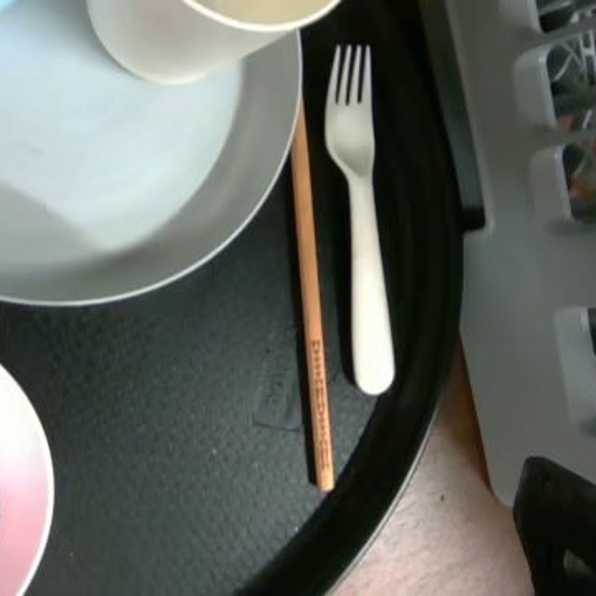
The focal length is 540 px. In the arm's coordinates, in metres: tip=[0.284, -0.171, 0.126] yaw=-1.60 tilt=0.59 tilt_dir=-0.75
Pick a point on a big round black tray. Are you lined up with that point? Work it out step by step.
Big round black tray: at (161, 374)
Going straight down, the gripper lands at: (124, 372)
Gap right in the picture ≈ 0.015 m
Gap up in the picture ≈ -0.003 m
Picture right, in the arm's axes = (cos(yaw), sin(yaw)) = (cos(-1.60), sin(-1.60)) = (-0.029, -1.000)
Picture up, in the arm's axes = (-sin(yaw), cos(yaw)) = (1.000, -0.029)
Move = gap right × picture right + gap up × picture up = 0.015 × (-0.029, -1.000) + (-0.003) × (1.000, -0.029) = (-0.003, -0.015) m
Goal = tip + move = (0.284, -0.171) + (-0.003, -0.015) = (0.281, -0.186) m
Length of the move = √((-0.003)² + (-0.015)²) = 0.015 m
Lined up (within 0.02 m)? 0.015 < 0.02, so yes
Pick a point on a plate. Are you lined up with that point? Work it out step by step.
Plate: at (47, 179)
Going straight down, the gripper lands at: (124, 372)
Gap right in the picture ≈ -0.029 m
Gap up in the picture ≈ 0.075 m
Picture right, in the arm's axes = (cos(yaw), sin(yaw)) = (cos(-1.60), sin(-1.60)) = (-0.029, -1.000)
Picture up, in the arm's axes = (-sin(yaw), cos(yaw)) = (1.000, -0.029)
Move = gap right × picture right + gap up × picture up = -0.029 × (-0.029, -1.000) + 0.075 × (1.000, -0.029) = (0.076, 0.027) m
Goal = tip + move = (0.284, -0.171) + (0.076, 0.027) = (0.360, -0.144) m
Length of the move = √(0.076² + 0.027²) = 0.081 m
Lined up (within 0.02 m)? 0.081 ≥ 0.02, so no
